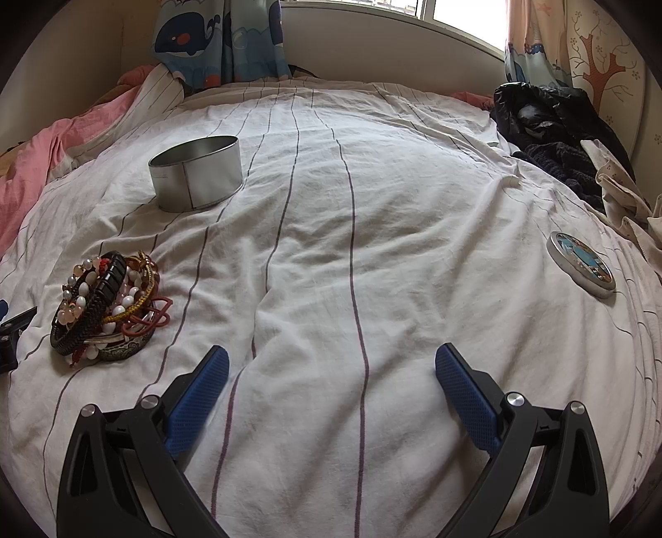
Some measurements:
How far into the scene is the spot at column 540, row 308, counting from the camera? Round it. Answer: 12cm
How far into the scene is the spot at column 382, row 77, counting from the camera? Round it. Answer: 81cm
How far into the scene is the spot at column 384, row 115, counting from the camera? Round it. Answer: 56cm
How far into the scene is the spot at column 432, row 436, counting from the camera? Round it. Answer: 8cm
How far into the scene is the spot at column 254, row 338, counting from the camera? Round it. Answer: 12cm
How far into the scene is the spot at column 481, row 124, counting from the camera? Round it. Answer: 63cm
